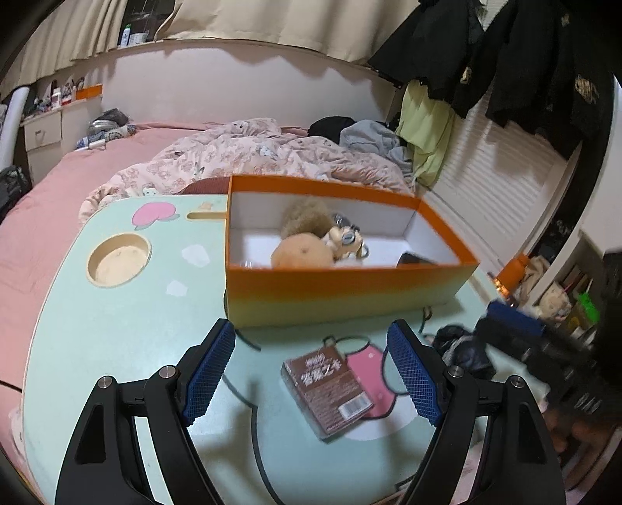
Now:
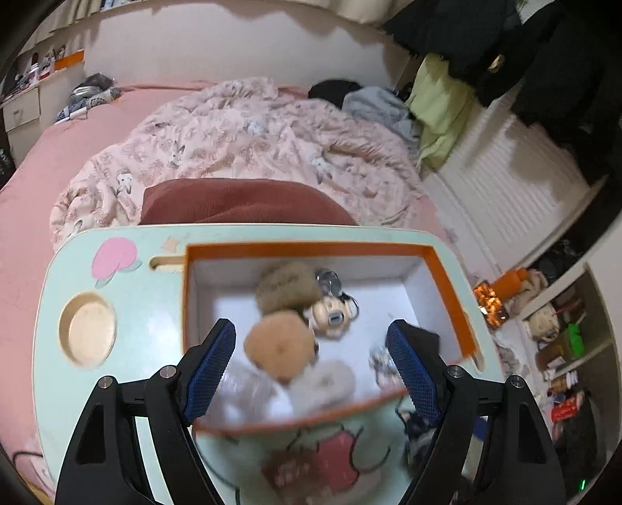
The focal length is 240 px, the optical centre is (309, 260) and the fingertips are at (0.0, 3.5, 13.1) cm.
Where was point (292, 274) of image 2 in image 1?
[311, 203]
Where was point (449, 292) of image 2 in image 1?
[444, 228]
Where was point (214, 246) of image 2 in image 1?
[251, 177]
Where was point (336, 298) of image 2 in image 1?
[348, 226]
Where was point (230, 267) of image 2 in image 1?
[261, 205]
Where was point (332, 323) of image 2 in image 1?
[346, 242]
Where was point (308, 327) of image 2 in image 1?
[327, 245]
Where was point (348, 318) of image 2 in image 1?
[359, 245]
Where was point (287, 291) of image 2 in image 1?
[307, 214]
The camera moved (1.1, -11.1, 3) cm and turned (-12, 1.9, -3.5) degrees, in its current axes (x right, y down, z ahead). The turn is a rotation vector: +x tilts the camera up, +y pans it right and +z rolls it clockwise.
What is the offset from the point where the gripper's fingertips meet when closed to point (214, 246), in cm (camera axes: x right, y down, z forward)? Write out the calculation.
Match in image 1: (251, 177)
Lens distortion: small
Without the rotation = (251, 177) rotated by (12, -1.9, 3.5) degrees = (243, 110)
Parallax in y = 110 - 246 = -136 px
Pixels from centre = 110 - 260 = -150 px
Depth = (focal length × move down - pixels from centre × move ahead) / parallax = (240 × (-11.1) - (-150) × 3) / (-136) = (-2664 - (-450)) / (-136) = -2214 / (-136) = 16.3 cm
Right of the camera ≈ -6.8 cm
Down from the camera ≈ -1.0 cm
Offset = (right, down, depth) - fingertips = (-6.8, -1.0, 16.3) - (0.0, 3.5, 13.1) = (-6.8, -4.5, 3.2) cm
Between the fingers? no
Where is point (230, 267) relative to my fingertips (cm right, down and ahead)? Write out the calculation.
Match in image 1: (261, 205)
Lens distortion: small
Without the rotation = (261, 205) rotated by (12, -1.9, 3.5) degrees = (254, 144)
Parallax in y = 144 - 267 = -123 px
Pixels from centre = 144 - 260 = -116 px
Depth = (focal length × move down - pixels from centre × move ahead) / parallax = (240 × (-11.1) - (-116) × 3) / (-123) = (-2664 - (-348)) / (-123) = -2316 / (-123) = 18.8 cm
Right of the camera ≈ -6.4 cm
Down from the camera ≈ 0.6 cm
Offset = (right, down, depth) - fingertips = (-6.4, 0.6, 18.8) - (0.0, 3.5, 13.1) = (-6.4, -2.9, 5.7) cm
Between the fingers? no
